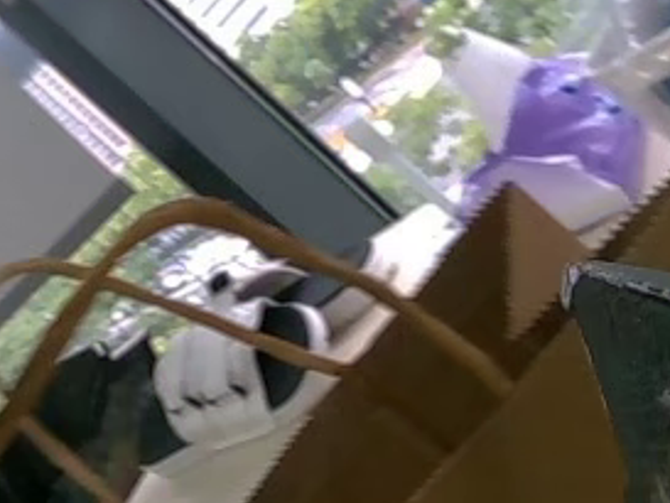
How far does the point at column 207, row 452 lie from the point of view of this shot? -> 76.9cm
How far does the point at column 207, row 369 lie from the point of view of this shot? -> 70.7cm
How far does the point at column 192, row 460 lie from the point of view of this shot? -> 78.7cm
How far does the point at column 273, row 494 lie from the point of view of this shot? -> 25.8cm
How far does the point at column 548, row 192 lie from the point of view of this shot? -> 58.3cm
How far does the point at column 658, row 236 lie from the point of view of this shot? -> 17.0cm
Give the depth of the point at column 612, row 310 relative to the camera. -> 10.2cm
